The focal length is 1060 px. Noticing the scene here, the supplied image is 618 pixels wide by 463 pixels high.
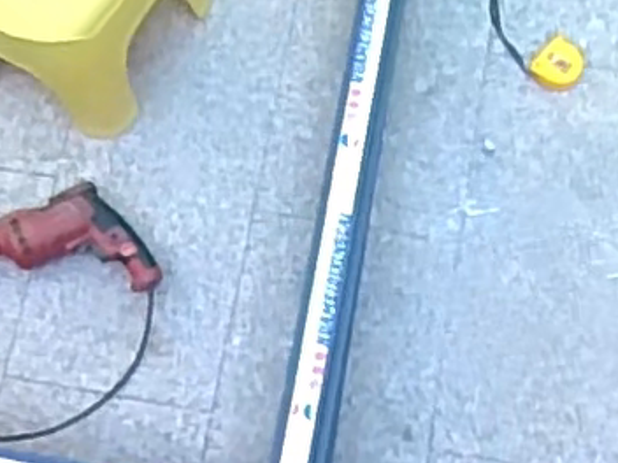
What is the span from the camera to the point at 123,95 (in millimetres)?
1536

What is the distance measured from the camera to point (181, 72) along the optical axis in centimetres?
160.1

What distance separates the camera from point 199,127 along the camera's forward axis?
1.575 meters

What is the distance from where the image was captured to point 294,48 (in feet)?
5.271

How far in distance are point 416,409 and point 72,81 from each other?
0.670 meters

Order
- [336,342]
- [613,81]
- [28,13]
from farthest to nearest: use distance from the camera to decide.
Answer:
[613,81] > [28,13] > [336,342]

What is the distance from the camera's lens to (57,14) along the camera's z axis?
1424mm

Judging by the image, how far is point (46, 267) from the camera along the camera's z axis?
1.499m

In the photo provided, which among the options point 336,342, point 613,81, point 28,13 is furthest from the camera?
point 613,81

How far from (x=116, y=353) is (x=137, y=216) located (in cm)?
20.1

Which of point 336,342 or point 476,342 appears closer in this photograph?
point 336,342

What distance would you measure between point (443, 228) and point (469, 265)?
65 millimetres

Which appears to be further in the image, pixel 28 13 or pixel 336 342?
pixel 28 13

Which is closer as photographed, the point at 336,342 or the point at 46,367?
the point at 336,342

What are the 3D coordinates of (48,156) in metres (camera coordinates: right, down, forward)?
(-0.383, -0.110, 1.564)

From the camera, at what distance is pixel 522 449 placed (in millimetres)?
1404

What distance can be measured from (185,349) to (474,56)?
2.003 ft

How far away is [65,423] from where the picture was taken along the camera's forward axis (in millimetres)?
1443

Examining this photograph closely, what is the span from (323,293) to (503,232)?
0.330 m

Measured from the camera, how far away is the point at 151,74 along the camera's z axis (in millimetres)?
1603

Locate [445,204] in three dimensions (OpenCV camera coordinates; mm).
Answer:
(195, -39, 1517)

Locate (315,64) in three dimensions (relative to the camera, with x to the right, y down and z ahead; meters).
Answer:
(0.009, -0.252, 1.597)

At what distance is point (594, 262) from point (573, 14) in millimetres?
398
